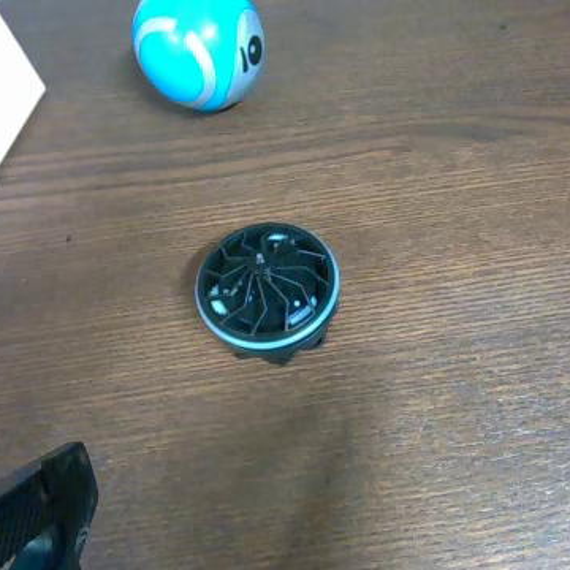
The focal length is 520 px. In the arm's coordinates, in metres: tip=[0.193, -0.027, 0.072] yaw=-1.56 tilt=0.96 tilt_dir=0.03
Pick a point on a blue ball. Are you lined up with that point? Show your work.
Blue ball: pixel (198, 37)
Where the gripper would land if lowered straight down: (345, 521)
Gap right in the image ≈ -0.063 m
Gap up in the image ≈ 0.183 m
Image right, in the arm's axes = (cos(yaw), sin(yaw)) = (cos(-1.56), sin(-1.56)) = (0.011, -1.000)
Image up, in the arm's axes = (-sin(yaw), cos(yaw)) = (1.000, 0.011)
Move = gap right × image right + gap up × image up = -0.063 × (0.011, -1.000) + 0.183 × (1.000, 0.011) = (0.182, 0.065) m
Goal = tip + move = (0.193, -0.027) + (0.182, 0.065) = (0.375, 0.038) m
Distance to move = √(0.182² + 0.065²) = 0.193 m
Lined up (within 0.02 m)? 0.193 ≥ 0.02, so no
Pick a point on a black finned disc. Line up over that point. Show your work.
Black finned disc: pixel (266, 293)
Where the gripper would land if lowered straight down: (345, 521)
Gap right in the image ≈ -0.028 m
Gap up in the image ≈ 0.072 m
Image right, in the arm's axes = (cos(yaw), sin(yaw)) = (cos(-1.56), sin(-1.56)) = (0.011, -1.000)
Image up, in the arm's axes = (-sin(yaw), cos(yaw)) = (1.000, 0.011)
Move = gap right × image right + gap up × image up = -0.028 × (0.011, -1.000) + 0.072 × (1.000, 0.011) = (0.072, 0.029) m
Goal = tip + move = (0.193, -0.027) + (0.072, 0.029) = (0.265, 0.002) m
Distance to move = √(0.072² + 0.029²) = 0.078 m
Already lined up (within 0.02 m)? 0.078 ≥ 0.02, so no
